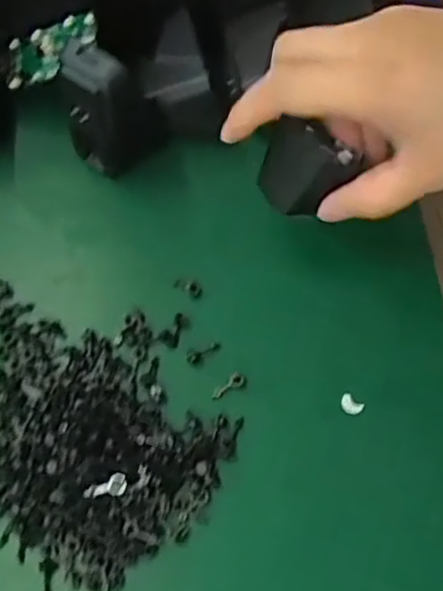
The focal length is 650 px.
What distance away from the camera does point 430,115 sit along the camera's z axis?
248mm

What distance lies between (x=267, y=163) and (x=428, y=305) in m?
0.107

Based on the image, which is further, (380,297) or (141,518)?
(380,297)

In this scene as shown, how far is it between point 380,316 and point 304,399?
58 millimetres

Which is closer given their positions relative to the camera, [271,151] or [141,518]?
[141,518]

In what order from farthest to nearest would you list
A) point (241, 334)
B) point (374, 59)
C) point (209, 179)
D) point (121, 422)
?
1. point (209, 179)
2. point (241, 334)
3. point (121, 422)
4. point (374, 59)

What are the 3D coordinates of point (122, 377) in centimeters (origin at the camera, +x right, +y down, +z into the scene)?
(-4.7, 4.0, 30.8)

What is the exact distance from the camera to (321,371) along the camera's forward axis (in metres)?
0.316

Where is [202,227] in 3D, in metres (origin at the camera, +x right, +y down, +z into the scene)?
(-0.010, -0.035, 0.344)

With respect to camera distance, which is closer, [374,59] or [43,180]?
[374,59]

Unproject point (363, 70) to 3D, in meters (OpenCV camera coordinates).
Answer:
(0.055, -0.086, 0.253)

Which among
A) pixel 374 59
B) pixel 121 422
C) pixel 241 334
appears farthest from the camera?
pixel 241 334

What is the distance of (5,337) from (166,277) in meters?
0.083

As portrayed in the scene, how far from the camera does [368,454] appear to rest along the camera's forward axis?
30.9 centimetres

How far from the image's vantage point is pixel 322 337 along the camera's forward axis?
0.321 meters

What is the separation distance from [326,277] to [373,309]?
0.029m

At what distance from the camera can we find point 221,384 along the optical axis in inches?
11.99

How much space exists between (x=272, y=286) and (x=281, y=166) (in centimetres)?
6.0

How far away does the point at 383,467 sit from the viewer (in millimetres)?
306

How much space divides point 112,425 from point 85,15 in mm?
225

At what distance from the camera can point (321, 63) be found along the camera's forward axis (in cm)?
26.4

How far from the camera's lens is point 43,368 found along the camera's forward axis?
1.017 feet

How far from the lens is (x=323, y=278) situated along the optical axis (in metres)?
0.331
